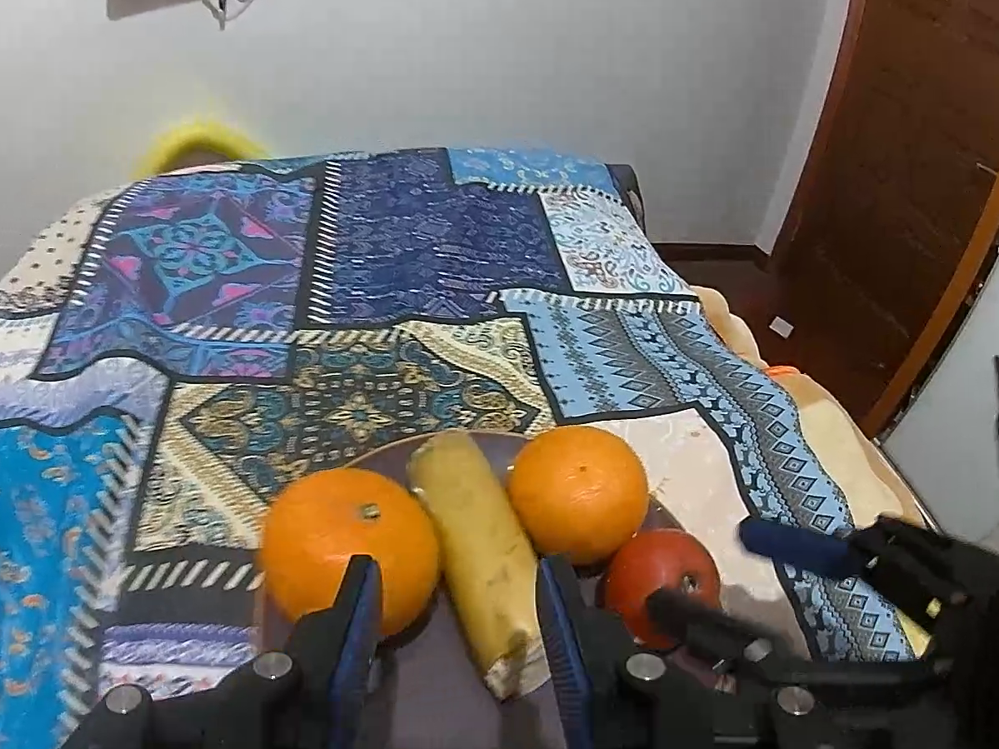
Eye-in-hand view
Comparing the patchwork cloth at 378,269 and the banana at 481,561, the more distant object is the patchwork cloth.
